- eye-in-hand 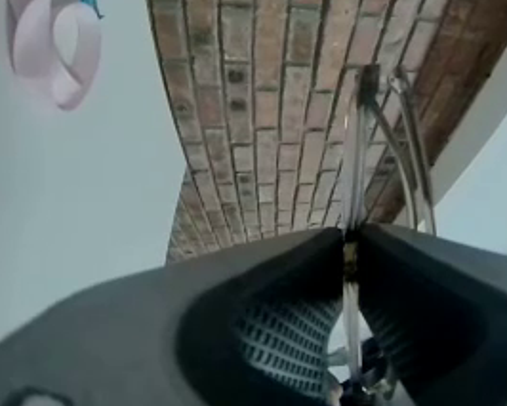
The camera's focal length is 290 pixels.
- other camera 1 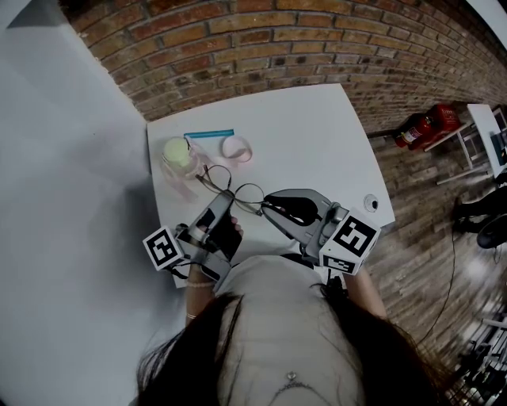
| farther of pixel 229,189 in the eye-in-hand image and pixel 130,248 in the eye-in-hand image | pixel 229,189 in the eye-in-hand image |
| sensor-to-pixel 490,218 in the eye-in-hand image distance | 851mm |
